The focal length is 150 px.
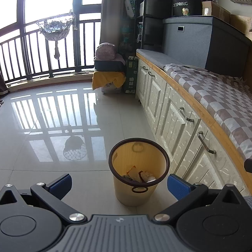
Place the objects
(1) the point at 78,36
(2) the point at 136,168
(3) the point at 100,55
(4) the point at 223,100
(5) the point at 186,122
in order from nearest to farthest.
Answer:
1. (4) the point at 223,100
2. (5) the point at 186,122
3. (2) the point at 136,168
4. (3) the point at 100,55
5. (1) the point at 78,36

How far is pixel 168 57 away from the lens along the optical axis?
39.80 inches

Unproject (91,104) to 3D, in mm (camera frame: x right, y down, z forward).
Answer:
(-352, -221, 1431)

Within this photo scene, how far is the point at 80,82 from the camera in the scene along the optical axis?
6.449 ft

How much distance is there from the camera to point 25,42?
4.880ft

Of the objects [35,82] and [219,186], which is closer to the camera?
[219,186]

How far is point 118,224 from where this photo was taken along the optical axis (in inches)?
2.06

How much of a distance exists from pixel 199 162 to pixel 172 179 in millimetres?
429

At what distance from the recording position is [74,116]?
124.4 centimetres

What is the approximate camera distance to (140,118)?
4.141 ft

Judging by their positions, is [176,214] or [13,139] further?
[13,139]

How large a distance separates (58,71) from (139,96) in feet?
4.438

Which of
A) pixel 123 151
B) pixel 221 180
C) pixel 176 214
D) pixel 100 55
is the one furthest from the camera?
pixel 100 55

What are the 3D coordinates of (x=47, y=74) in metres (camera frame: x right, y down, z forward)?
(-1.186, -0.812, 1.889)

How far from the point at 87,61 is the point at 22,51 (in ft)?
3.512

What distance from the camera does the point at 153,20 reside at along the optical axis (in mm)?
1093

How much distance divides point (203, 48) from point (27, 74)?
2.329m

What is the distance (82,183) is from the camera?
723 millimetres

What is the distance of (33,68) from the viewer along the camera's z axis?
1781 millimetres

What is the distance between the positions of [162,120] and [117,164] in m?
0.382

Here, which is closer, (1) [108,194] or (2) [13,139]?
(1) [108,194]

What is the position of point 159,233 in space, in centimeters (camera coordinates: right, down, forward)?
(1.4, 4.3, 4.5)

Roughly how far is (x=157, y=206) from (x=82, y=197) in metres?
0.390
